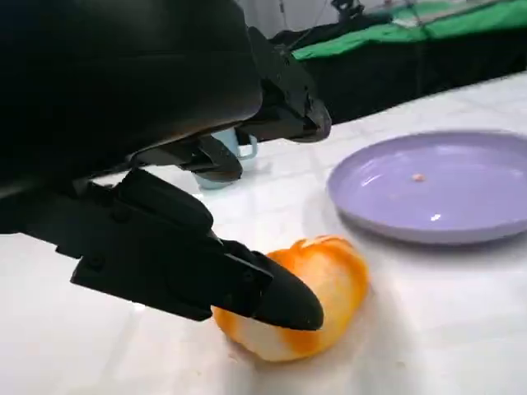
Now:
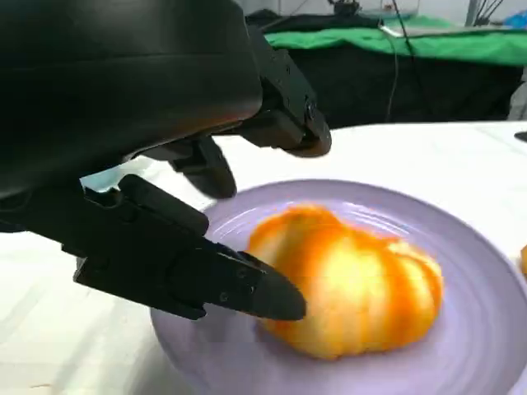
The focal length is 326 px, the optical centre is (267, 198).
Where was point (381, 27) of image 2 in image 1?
[392, 21]
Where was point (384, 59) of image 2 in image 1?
[404, 48]
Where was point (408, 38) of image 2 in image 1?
[424, 24]
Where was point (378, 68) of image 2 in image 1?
[401, 56]
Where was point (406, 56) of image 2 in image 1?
[424, 41]
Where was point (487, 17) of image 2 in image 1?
out of view
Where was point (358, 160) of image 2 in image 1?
[416, 127]
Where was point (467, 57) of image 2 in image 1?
[479, 29]
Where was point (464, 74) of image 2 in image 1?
[479, 44]
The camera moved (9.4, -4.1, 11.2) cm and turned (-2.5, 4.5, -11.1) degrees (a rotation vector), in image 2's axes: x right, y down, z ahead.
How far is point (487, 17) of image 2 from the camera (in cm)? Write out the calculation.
Match in image 1: out of view, so can't triangulate
Estimated depth ≈ 108.7 cm
